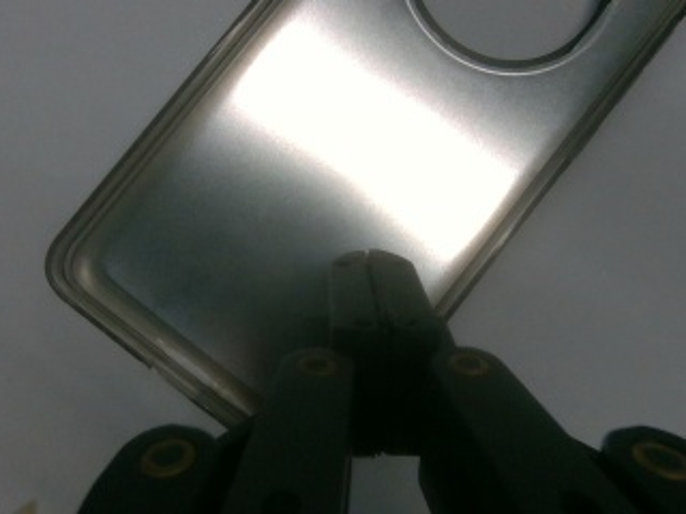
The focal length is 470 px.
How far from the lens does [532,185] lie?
0.117 metres

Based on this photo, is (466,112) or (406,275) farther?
(466,112)

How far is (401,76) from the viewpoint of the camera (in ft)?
0.378

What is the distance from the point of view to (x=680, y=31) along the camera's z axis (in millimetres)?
121

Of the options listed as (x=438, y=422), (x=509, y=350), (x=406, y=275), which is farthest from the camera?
(x=509, y=350)

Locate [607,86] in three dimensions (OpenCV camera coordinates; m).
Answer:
(0.066, -0.043, 0.119)

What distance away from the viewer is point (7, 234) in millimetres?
107

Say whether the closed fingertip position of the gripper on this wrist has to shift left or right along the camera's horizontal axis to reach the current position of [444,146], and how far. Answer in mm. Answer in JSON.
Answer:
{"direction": "right", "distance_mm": 20}

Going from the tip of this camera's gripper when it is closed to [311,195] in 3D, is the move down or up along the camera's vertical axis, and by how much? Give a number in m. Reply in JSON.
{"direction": "up", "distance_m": 0.021}

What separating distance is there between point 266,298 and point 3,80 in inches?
3.24

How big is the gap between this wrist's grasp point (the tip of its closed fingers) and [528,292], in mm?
41

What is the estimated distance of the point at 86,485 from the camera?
0.358ft

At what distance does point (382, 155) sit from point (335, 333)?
0.178ft

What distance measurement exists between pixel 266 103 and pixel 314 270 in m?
0.042

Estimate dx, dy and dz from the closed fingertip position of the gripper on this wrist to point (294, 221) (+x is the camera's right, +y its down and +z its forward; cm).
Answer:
(-1.6, -1.5, 0.0)

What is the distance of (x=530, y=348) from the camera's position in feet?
0.381

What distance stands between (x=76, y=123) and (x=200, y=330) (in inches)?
2.30

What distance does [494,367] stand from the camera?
0.071 m

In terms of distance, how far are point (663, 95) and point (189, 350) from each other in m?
0.134

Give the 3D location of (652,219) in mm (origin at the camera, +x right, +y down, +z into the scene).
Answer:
(78, -9, 119)

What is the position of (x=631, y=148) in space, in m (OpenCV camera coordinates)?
(0.073, -0.027, 0.120)

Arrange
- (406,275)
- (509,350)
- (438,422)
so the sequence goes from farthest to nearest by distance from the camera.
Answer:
(509,350)
(406,275)
(438,422)

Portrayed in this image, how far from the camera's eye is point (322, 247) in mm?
113

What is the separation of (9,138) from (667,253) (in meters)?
0.164

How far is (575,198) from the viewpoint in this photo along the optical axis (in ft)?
0.387

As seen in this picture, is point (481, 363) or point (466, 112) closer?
point (481, 363)

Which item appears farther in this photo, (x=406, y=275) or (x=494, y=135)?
(x=494, y=135)
